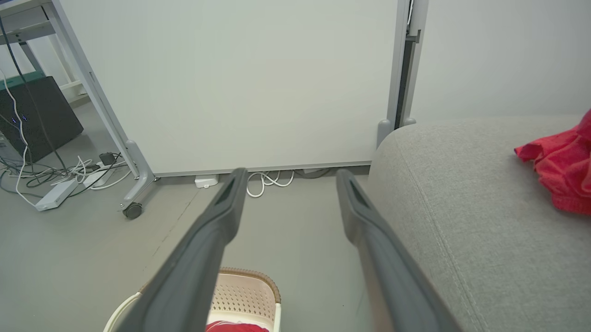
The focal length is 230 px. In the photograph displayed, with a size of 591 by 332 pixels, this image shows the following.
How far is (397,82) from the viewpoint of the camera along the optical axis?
0.684 meters

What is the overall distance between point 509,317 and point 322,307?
0.418 metres

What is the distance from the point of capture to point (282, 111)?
76.3 cm

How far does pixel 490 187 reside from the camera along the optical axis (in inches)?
10.94

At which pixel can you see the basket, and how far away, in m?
(240, 295), 0.484 m

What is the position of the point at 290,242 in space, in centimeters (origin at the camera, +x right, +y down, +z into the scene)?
(-0.8, 23.8, 68.2)

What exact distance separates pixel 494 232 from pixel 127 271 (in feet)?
2.863

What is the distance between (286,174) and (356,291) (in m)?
0.537

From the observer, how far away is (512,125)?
0.393 meters

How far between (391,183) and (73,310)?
0.869m

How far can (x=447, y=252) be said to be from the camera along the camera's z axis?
0.242 m

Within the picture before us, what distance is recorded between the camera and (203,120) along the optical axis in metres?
0.803

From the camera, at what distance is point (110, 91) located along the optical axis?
0.765 m

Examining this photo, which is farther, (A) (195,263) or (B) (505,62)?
(B) (505,62)

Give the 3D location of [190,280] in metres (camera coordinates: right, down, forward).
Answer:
(-0.028, 0.031, 0.060)

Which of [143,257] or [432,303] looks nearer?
[432,303]

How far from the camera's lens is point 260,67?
2.253 feet

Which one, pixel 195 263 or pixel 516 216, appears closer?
pixel 195 263
